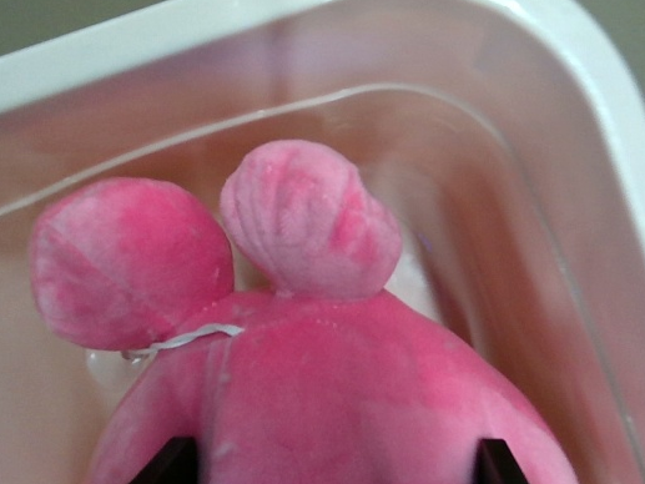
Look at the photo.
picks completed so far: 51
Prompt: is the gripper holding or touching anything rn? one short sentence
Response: The dark gripper tips are at the pink object, but I can't tell if they're actually touching or gripping it.

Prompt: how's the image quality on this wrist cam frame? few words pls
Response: Soft and slightly blurry

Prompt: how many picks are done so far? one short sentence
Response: 51 picks are done so far.

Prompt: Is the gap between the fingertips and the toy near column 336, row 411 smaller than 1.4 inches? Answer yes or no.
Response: yes

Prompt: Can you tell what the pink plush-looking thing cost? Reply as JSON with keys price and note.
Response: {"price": null, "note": "can't tell the price from a photo"}

